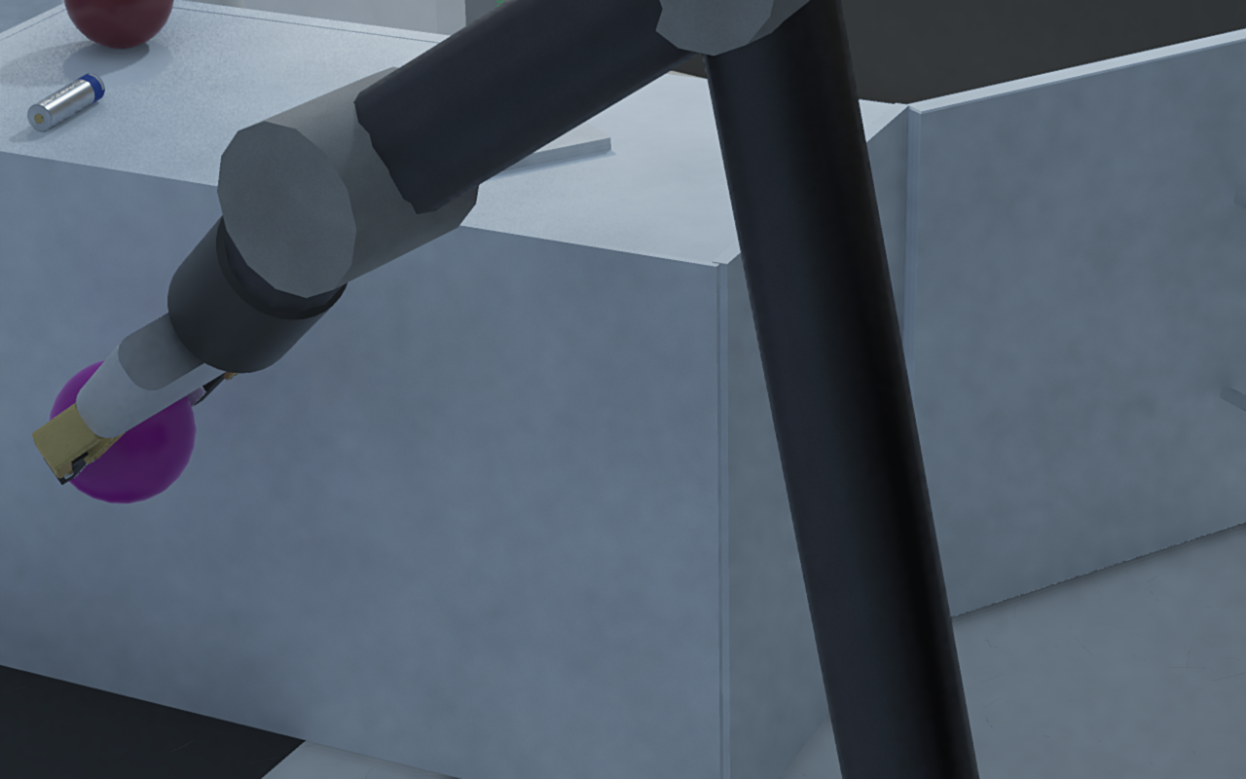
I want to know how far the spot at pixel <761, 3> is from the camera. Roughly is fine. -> about 1.0 meters
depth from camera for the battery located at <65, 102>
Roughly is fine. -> about 1.4 meters
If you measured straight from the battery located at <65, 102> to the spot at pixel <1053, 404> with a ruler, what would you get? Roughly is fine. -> about 0.5 meters
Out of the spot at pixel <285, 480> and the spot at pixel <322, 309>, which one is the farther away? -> the spot at pixel <285, 480>
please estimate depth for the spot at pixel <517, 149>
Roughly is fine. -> about 1.1 meters
